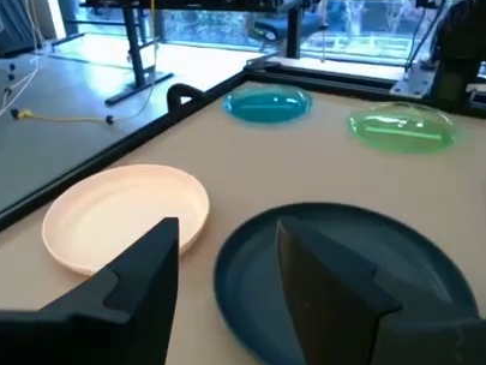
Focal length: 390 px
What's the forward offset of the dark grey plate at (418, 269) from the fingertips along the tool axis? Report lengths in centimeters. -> I'd say 18.0 cm.
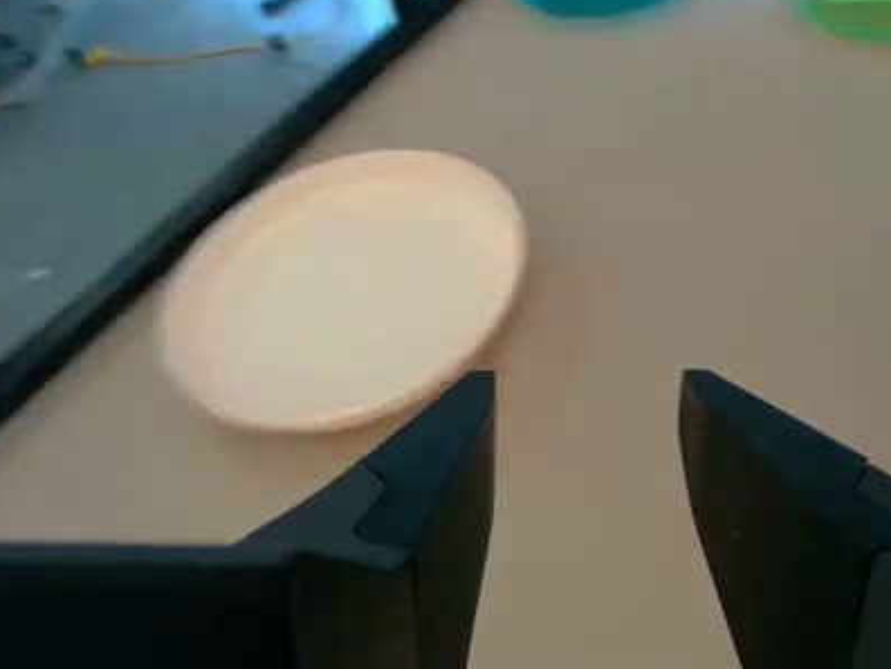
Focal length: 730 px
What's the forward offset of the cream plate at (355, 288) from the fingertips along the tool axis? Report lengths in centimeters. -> I'd say 25.6 cm.
